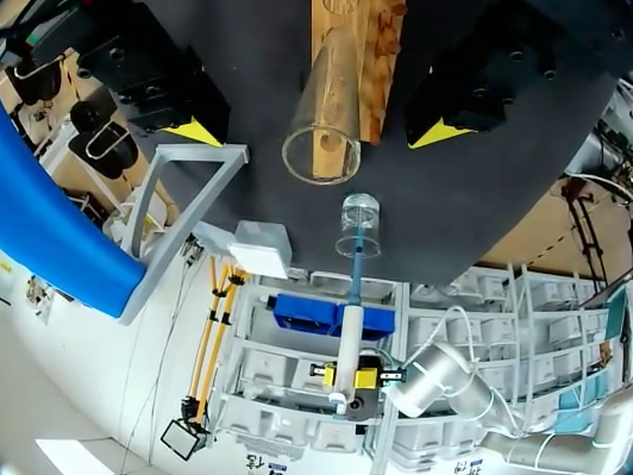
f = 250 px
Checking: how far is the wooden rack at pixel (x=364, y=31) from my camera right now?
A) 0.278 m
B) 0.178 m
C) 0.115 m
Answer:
C
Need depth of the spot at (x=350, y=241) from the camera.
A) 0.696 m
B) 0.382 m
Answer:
B
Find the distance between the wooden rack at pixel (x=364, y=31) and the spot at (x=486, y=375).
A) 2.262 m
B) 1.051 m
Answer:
A
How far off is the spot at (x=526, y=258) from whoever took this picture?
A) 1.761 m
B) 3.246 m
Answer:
A
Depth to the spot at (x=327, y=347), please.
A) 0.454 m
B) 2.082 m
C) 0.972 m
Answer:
B
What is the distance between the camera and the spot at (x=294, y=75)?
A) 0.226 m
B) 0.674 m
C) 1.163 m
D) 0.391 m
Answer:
A
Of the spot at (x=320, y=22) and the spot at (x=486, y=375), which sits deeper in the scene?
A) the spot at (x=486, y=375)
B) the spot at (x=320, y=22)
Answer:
A
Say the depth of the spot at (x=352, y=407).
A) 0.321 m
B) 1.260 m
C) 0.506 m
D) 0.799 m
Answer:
A
